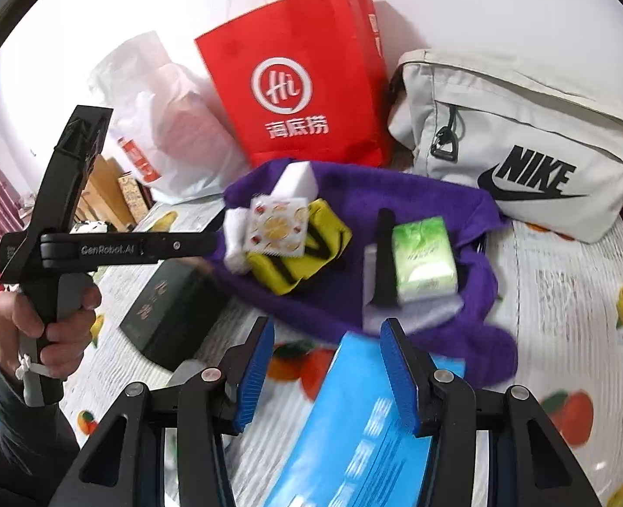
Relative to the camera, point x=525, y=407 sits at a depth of 2.0 inches.
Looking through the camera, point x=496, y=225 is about 8.9 inches away.
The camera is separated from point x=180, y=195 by 17.3 inches.
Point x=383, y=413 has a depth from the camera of 5.3 inches.
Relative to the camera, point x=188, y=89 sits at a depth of 14.7 inches.
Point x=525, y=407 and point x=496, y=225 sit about 9.0 inches from each other.
